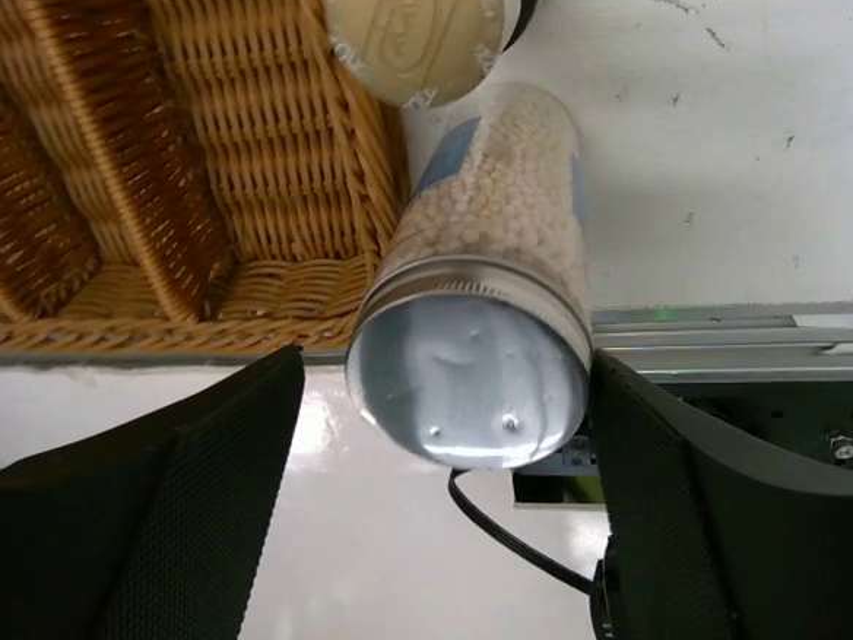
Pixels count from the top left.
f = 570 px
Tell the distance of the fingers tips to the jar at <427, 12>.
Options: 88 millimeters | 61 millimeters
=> 88 millimeters
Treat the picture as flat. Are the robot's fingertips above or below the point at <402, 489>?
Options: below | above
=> above
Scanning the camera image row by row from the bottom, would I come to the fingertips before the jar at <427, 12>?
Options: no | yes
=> yes
